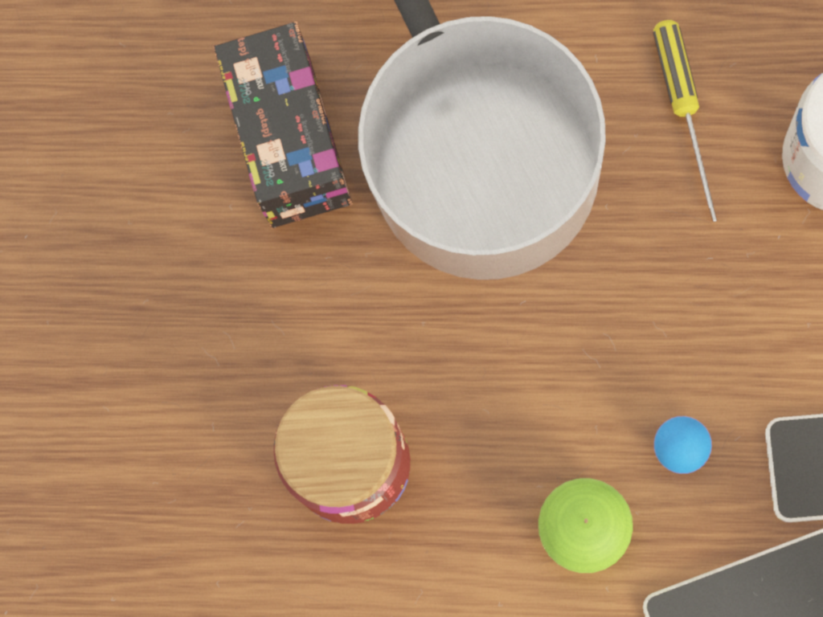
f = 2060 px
depth from camera for the pot at (x=481, y=144)
Roughly is fine. Don't use digits.
five feet
How far does the camera sit from the box at (x=282, y=125)? Roughly is fine. Don't use digits.
five feet
At what distance from the camera does the surface at (x=576, y=229) appear? Roughly is fine. Don't use digits.
five feet
